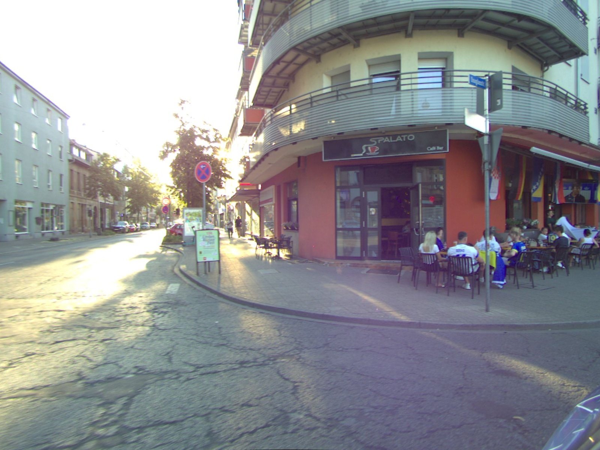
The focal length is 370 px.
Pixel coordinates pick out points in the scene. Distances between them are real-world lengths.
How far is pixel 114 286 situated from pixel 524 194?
1387cm

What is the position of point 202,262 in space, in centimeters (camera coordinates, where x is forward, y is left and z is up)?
(1314, 346, -128)

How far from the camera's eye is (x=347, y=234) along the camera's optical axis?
42.3 feet

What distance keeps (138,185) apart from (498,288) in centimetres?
7172

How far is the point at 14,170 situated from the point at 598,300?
1481 inches

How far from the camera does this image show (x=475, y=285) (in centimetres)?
738

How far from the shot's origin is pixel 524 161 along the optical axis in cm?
1232

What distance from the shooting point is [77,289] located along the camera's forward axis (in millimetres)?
8396

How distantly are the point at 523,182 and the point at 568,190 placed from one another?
263 cm

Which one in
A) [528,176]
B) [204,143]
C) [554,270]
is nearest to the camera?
[554,270]

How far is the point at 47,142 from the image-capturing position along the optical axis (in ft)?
122

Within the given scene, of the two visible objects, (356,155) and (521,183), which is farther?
(521,183)

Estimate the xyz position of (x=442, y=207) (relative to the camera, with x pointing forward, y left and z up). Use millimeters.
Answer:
(11247, -4259, 512)

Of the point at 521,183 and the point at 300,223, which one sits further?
the point at 300,223

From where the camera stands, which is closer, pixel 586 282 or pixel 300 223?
pixel 586 282

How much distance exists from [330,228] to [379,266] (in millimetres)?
2164

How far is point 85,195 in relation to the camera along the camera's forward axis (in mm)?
45036

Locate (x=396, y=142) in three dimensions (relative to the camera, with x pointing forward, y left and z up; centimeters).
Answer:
(1028, -263, 219)

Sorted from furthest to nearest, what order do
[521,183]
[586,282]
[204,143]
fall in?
1. [204,143]
2. [521,183]
3. [586,282]

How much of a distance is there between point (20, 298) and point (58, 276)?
10.6 feet

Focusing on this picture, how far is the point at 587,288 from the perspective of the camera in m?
8.34

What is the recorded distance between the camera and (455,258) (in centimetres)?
753

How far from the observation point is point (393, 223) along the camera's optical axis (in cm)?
1517
